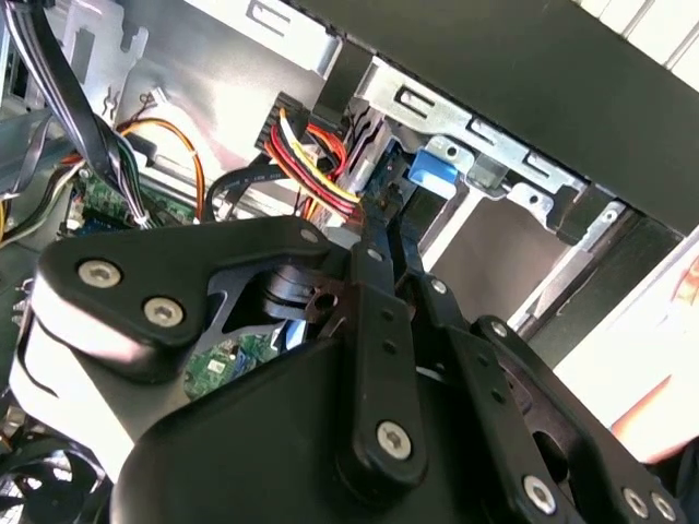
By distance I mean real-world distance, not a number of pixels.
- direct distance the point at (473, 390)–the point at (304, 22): 10.2 cm
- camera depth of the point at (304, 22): 11.6 cm
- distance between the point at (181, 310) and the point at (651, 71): 13.8 cm
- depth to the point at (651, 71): 12.1 cm
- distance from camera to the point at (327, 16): 11.4 cm
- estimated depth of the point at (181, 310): 7.3 cm
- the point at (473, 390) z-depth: 8.2 cm
